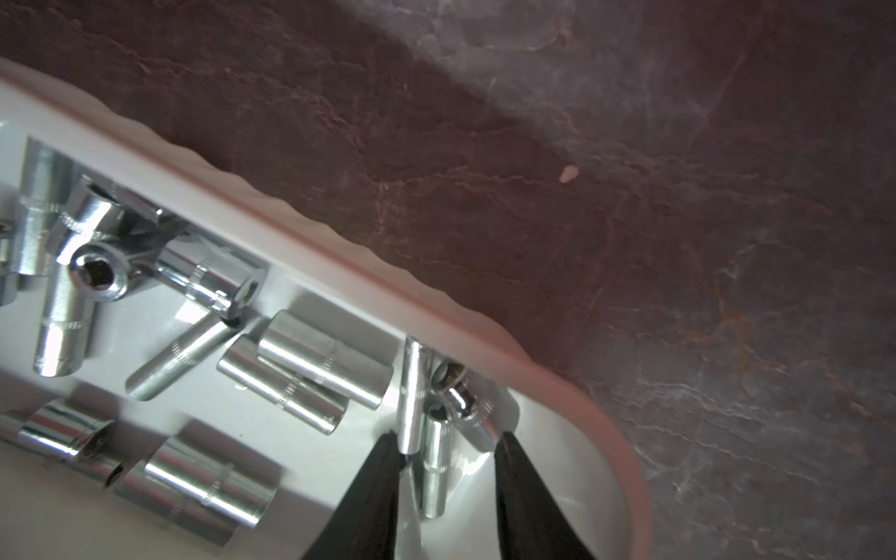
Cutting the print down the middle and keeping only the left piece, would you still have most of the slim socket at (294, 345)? yes
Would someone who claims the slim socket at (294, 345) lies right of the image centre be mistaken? yes
